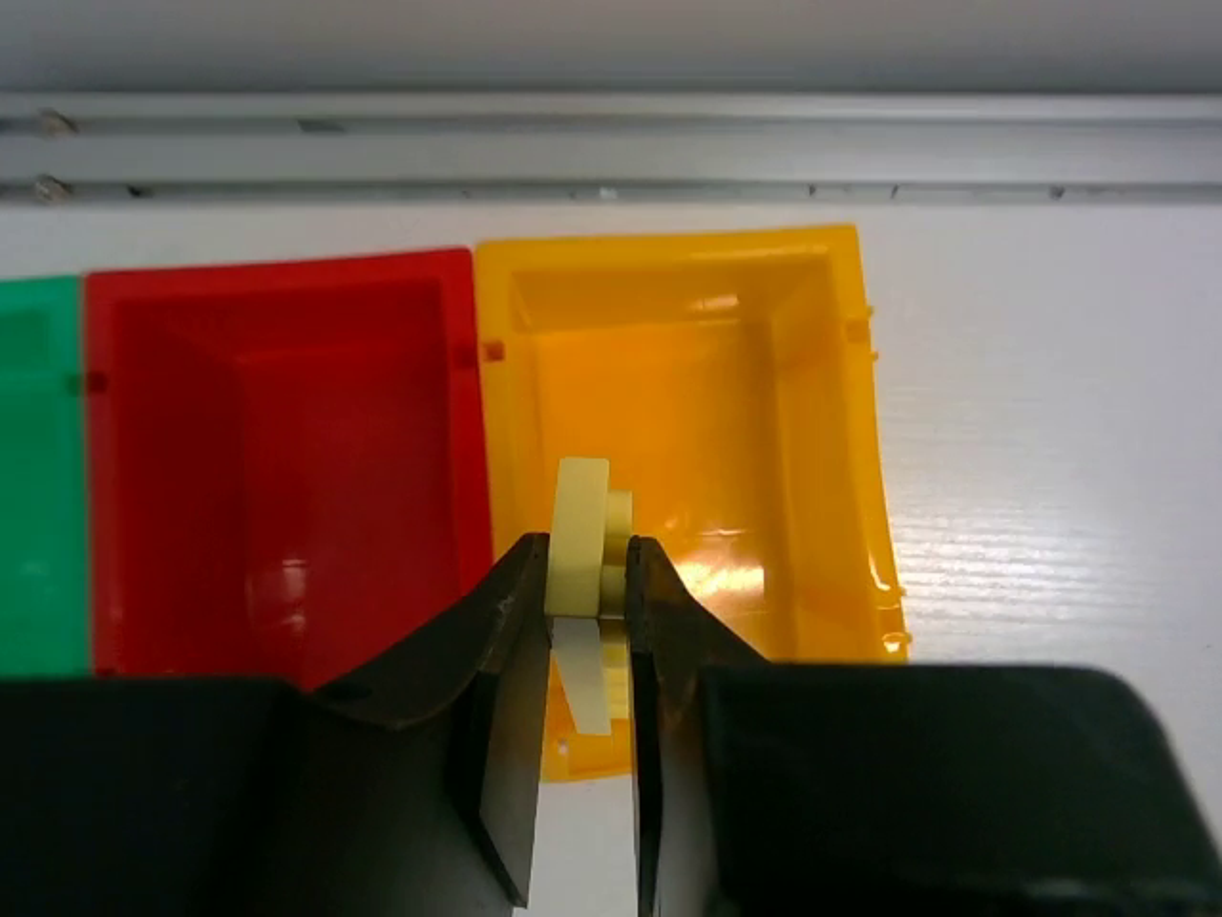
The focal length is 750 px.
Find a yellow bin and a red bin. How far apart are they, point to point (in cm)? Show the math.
Yellow bin: pixel (697, 362), depth ~ 28.6 cm
Red bin: pixel (291, 472), depth ~ 28.6 cm
Difference across the image ~ 16.2 cm
Depth difference = 28.6 - 28.6 = 0.0 cm
Total distance = sqrt(difference across the image**2 + depth difference**2) = sqrt(16.2**2 + 0.0**2) = 16.2 cm
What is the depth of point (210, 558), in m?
0.271
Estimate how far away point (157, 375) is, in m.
0.238
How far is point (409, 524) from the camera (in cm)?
28.4
